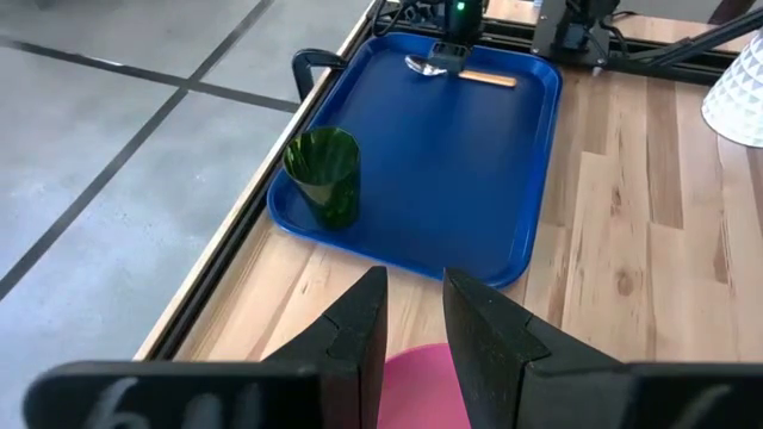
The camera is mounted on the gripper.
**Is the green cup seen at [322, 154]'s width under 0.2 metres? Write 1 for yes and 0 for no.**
1

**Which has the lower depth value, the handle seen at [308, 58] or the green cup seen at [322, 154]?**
The green cup.

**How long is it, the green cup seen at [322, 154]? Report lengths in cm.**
About 12.2 centimetres.

